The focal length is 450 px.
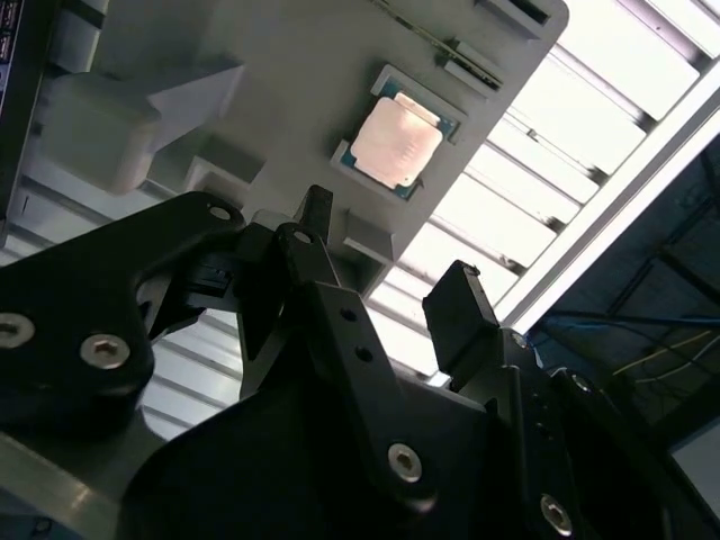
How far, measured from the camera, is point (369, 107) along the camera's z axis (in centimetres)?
25.5

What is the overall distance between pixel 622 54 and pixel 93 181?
0.903ft

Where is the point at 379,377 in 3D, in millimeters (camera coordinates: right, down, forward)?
(4, 19, 75)

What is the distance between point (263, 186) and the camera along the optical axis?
28.1 centimetres

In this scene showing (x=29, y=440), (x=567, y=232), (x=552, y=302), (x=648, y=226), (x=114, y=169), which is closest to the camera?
(x=29, y=440)

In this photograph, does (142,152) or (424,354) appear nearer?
(142,152)

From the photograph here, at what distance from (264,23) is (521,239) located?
208 mm

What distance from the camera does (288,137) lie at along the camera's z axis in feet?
0.88

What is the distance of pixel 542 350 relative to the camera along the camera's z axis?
1331 millimetres

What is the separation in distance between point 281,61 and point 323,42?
0.083 feet

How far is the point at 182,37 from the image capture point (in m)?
0.24

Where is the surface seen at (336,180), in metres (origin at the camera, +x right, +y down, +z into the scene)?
(-0.013, -0.055, 0.279)

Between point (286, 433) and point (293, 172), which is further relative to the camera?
point (293, 172)

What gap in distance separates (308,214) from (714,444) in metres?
1.36

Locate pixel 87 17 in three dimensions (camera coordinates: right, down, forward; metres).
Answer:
(-0.149, -0.138, 0.242)

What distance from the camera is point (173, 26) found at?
9.42 inches

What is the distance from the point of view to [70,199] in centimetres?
29.3

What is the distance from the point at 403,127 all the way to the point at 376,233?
68 millimetres

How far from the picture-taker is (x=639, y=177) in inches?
11.07

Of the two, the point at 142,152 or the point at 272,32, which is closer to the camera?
the point at 142,152

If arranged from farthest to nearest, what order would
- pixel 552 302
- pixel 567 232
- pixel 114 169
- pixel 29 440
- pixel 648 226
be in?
1. pixel 648 226
2. pixel 552 302
3. pixel 567 232
4. pixel 114 169
5. pixel 29 440

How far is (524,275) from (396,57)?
17.2cm

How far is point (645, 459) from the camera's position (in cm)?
9.2
